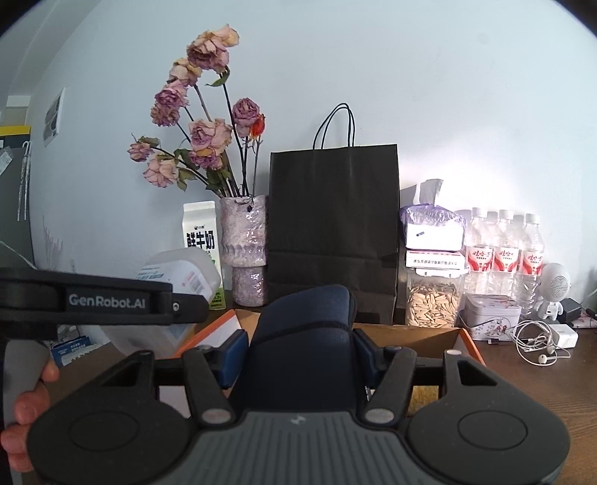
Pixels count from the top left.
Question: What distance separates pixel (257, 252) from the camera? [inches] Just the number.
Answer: 22.4

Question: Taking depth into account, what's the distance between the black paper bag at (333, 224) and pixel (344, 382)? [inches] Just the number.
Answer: 16.7

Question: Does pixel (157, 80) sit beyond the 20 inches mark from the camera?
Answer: yes

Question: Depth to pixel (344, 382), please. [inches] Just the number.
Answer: 3.7

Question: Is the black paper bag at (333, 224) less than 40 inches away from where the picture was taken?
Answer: yes

